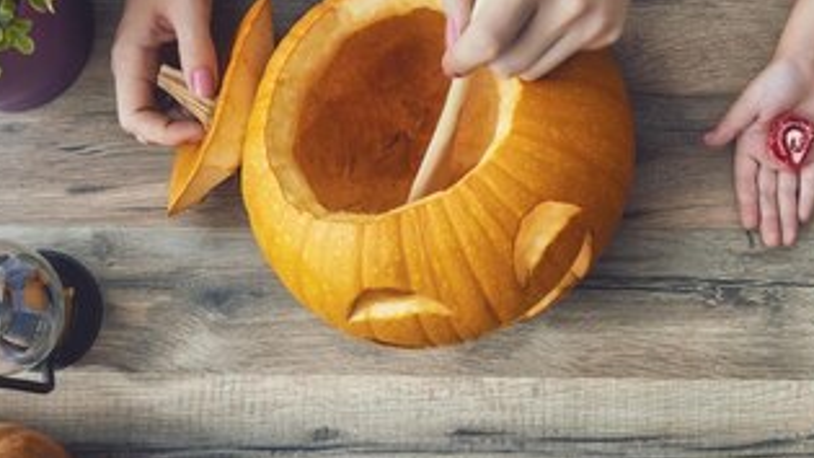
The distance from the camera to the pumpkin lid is 112 centimetres.
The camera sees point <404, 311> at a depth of 109 centimetres.
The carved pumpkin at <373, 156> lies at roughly 113 centimetres from the camera.
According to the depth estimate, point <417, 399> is 123 centimetres from the camera.
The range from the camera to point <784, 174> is 120 centimetres.
